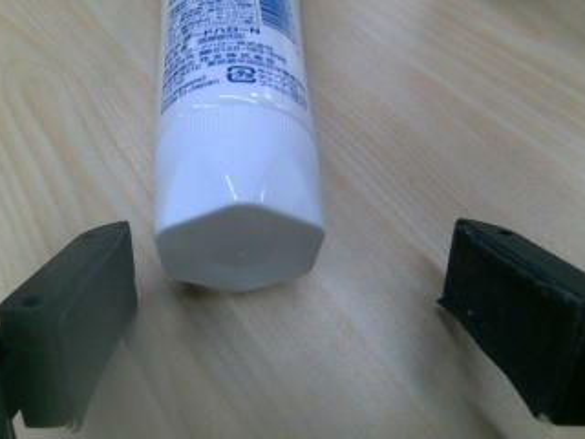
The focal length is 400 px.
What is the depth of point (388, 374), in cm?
9.8
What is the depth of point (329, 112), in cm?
13.9
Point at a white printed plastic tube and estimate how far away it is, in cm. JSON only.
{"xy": [238, 224], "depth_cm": 7.7}
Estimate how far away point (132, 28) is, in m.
0.161
